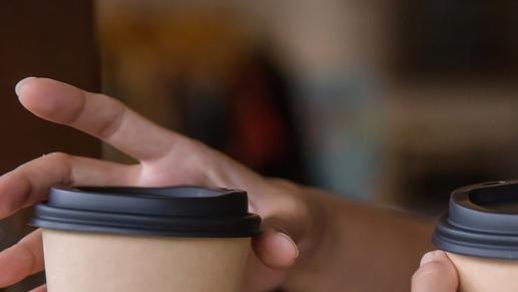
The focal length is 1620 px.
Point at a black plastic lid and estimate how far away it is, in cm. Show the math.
Position in the image: (148, 212)
Edges: (34, 208), (259, 218)
Apparent size = sqrt((259 - 34)**2 + (218 - 208)**2) = 225 px
Physical size ~ 8.8 cm
Distance = focal length * physical size / apparent size = 1620 * 8.8 / 225 = 63.4 cm
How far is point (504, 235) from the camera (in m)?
0.614
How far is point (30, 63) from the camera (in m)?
0.745
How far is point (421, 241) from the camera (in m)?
0.939
